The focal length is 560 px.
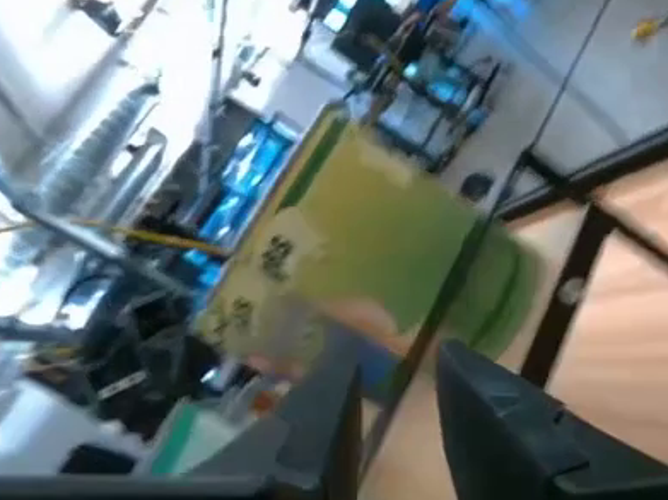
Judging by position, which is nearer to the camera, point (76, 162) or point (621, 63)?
point (621, 63)

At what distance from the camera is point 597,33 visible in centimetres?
344.7

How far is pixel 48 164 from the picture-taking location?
4353 millimetres

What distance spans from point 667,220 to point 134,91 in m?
4.721

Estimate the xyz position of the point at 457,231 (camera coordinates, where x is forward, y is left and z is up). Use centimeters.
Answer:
(19.1, -4.3, 0.6)

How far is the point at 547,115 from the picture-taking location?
3.343 m

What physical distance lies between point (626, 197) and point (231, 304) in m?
0.358

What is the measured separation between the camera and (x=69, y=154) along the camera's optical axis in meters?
4.414

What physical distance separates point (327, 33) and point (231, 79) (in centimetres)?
86.9

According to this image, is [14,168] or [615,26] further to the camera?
[14,168]

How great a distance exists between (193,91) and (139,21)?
64.4cm

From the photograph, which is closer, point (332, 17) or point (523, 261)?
point (523, 261)

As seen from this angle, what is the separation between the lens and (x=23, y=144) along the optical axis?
162.16 inches

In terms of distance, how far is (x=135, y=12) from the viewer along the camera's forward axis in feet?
14.330

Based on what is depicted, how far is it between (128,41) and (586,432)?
5020mm

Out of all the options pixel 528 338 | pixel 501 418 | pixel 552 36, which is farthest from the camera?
pixel 552 36

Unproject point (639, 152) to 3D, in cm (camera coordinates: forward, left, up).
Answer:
(44.9, -25.2, 8.0)

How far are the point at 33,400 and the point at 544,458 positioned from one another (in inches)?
196.08

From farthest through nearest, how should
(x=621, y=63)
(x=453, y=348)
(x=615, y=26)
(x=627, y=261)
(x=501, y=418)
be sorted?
(x=615, y=26) → (x=621, y=63) → (x=627, y=261) → (x=453, y=348) → (x=501, y=418)

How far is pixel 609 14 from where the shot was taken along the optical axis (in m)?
3.452

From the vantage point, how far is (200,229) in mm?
4778

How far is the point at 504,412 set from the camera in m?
0.074

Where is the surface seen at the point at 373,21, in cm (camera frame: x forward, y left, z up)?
(434.3, -30.9, 177.3)
